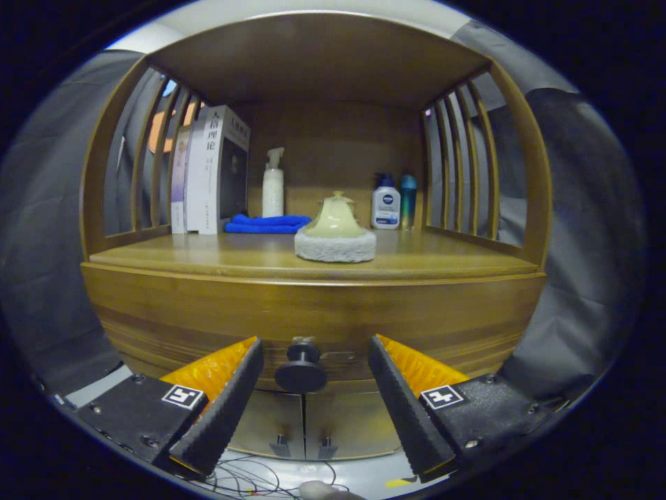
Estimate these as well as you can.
[request] 21 centimeters: is the pump bottle at pixel x=272, y=185 farther than that from the camera? Yes or no?
[reply] yes
[request] 70 centimeters: is the blue cloth at pixel x=266, y=224 farther than that from the camera? Yes or no?
[reply] no
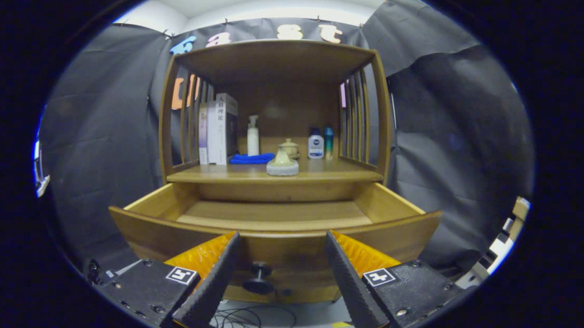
[request] 100 centimeters: is the lidded jar at pixel x=291, y=148 farther than that from the camera? Yes or no?
[reply] no
[request] 100 centimeters: is the blue cloth at pixel x=252, y=159 farther than that from the camera? Yes or no?
[reply] no
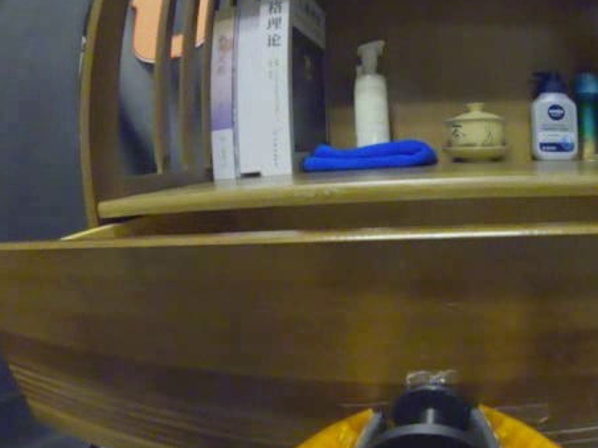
[request] 100 centimeters: is the folded blue cloth at pixel x=368, y=155 farther than that from the camera? Yes or no?
[reply] no
[request] 9 centimeters: is pixel x=302, y=327 farther than that from the camera? Yes or no?
[reply] yes
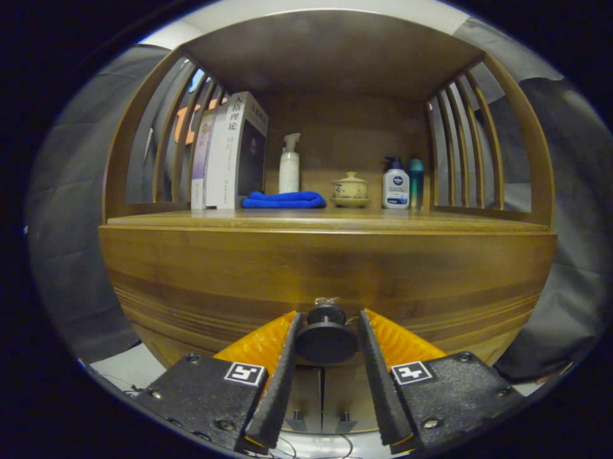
[request] 85 centimeters: is the white pump bottle at pixel x=395, y=184 farther than that from the camera? Yes or no?
[reply] no
[request] 27 centimeters: is the lidded ceramic cup at pixel x=350, y=189 farther than that from the camera? Yes or no?
[reply] yes
